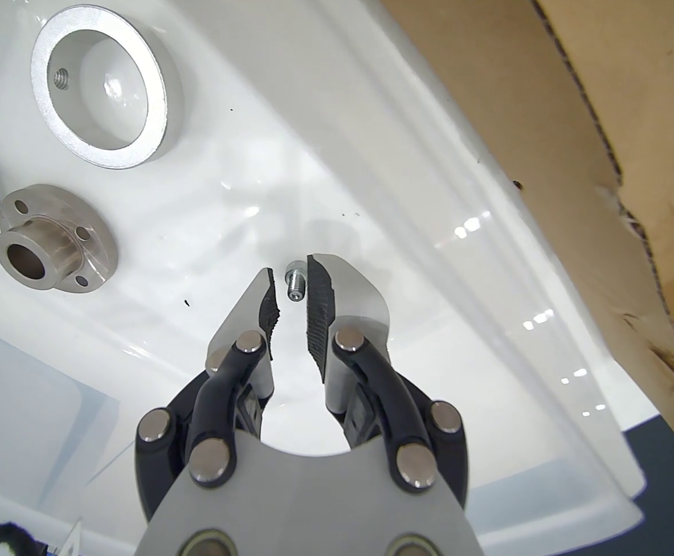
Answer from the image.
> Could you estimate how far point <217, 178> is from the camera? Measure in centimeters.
Roughly 11.2 cm
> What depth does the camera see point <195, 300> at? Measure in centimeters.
Roughly 14.8 cm
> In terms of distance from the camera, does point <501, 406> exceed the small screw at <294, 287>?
Yes
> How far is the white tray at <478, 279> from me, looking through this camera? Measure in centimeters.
Roughly 14.3 cm
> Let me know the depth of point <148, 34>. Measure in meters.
Roughly 0.081 m
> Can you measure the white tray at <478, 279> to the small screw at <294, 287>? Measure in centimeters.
Roughly 9.4 cm
